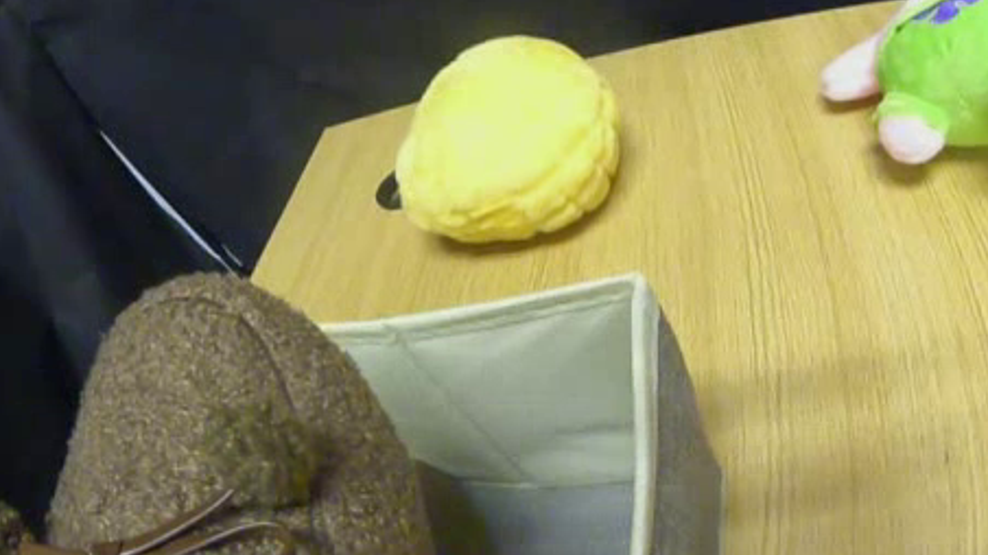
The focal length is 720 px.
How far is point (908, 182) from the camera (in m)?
0.368
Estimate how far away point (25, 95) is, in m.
0.760
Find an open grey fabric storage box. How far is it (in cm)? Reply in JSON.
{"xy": [586, 444], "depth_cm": 29.1}
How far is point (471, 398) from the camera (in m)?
0.281
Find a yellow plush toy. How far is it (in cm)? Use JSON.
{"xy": [508, 138], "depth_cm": 44.5}
